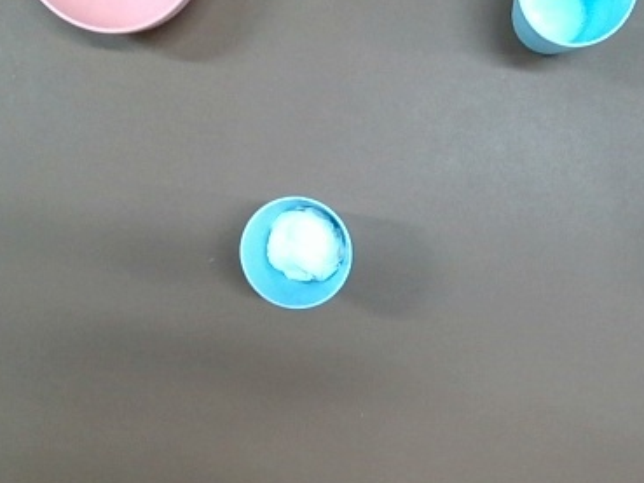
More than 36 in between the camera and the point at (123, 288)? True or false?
False.
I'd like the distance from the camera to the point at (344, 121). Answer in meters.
Approximately 0.538 m.
